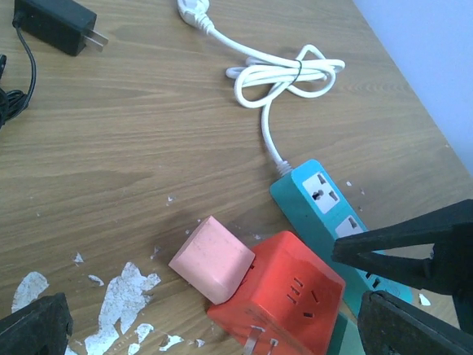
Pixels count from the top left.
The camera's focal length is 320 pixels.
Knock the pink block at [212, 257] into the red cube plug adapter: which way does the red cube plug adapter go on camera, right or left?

right

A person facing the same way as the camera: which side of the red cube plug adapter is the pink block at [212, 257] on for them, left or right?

left

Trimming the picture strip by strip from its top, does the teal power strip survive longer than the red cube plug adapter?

no

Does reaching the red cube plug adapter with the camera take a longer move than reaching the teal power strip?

no

